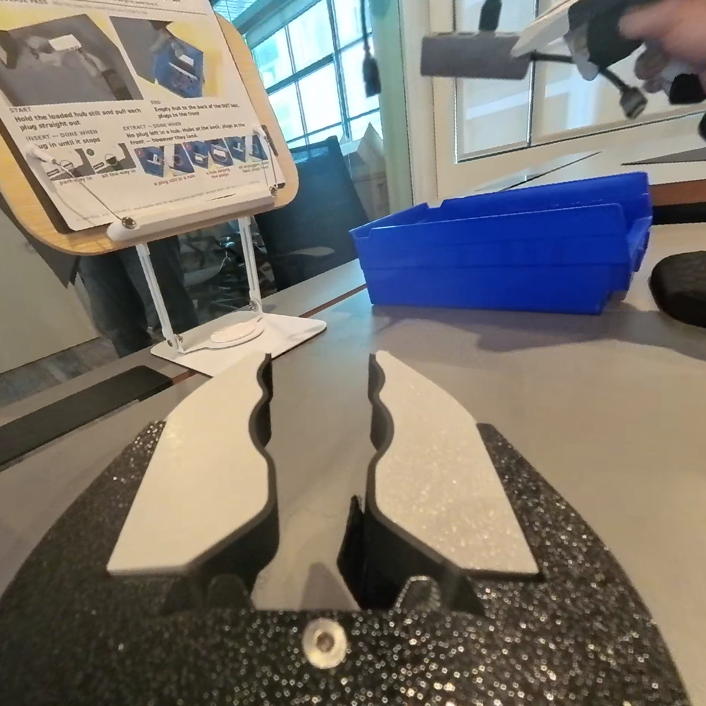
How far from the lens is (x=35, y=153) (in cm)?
32.1

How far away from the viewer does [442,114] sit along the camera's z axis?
4.161m

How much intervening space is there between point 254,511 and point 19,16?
50.0 centimetres

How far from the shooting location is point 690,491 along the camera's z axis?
0.194 metres

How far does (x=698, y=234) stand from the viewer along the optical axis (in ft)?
1.923

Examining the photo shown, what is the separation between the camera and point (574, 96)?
11.703ft

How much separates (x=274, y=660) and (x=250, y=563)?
0.026 metres

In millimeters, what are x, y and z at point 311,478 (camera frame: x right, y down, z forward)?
(-29, 83, 235)

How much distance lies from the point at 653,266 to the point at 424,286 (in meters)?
0.271

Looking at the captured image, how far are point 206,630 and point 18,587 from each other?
0.033 metres

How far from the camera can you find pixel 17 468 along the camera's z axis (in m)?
0.290

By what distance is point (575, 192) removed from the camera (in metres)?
0.531

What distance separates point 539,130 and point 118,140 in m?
4.283

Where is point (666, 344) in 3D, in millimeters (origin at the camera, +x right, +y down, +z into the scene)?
(246, -3, 327)

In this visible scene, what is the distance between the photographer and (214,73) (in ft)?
1.529

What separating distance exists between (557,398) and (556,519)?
23.2 cm

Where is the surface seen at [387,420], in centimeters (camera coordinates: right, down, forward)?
(0.8, 1.8, 9.6)

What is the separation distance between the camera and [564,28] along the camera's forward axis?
1.091 ft
